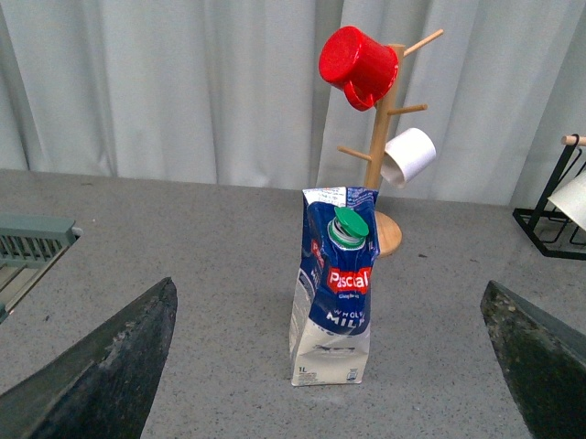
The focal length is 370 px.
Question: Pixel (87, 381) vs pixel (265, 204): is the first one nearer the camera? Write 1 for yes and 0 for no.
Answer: 1

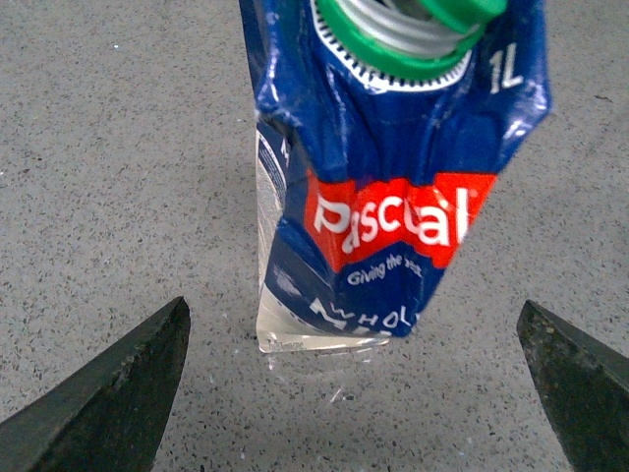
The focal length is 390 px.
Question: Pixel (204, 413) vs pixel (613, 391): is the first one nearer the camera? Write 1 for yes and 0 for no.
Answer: 0

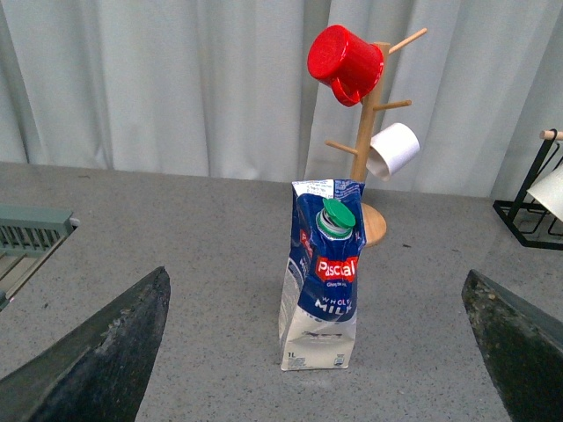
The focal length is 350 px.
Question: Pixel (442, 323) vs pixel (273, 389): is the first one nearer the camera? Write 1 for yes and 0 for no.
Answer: 0

